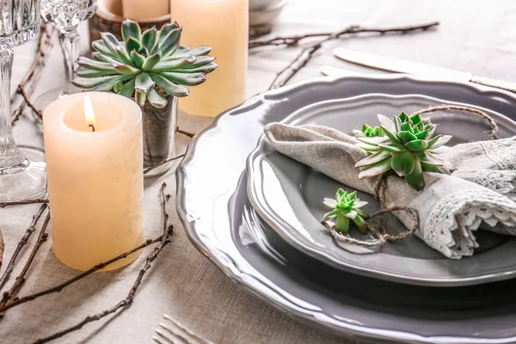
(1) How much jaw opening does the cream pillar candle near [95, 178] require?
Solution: Roughly 0.063 m.
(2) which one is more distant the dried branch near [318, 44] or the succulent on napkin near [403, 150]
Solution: Looks like the dried branch.
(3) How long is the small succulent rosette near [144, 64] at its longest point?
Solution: It comes to about 0.100 m.
